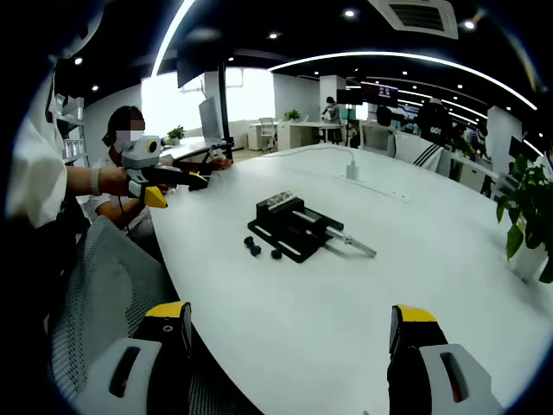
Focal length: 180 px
Query: How far is the surface at (346, 204) from me, looking through this camera? No need to be exact.
Result: 441 millimetres.
Query: If I'm looking through this camera, how far away is the surface at (253, 100)? No need to be exact.
Result: 4154 millimetres.
Query: Has the surface at (367, 322) got more than 100 millimetres of space between it and the camera? True or false?
Result: True.
Query: How far does the surface at (285, 143) sit from the surface at (419, 185)? No need to be exact.
Result: 3681 millimetres.
Query: Determine whether the surface at (419, 185) is positioned farther from the camera than the surface at (174, 85). True or false?
Result: False.
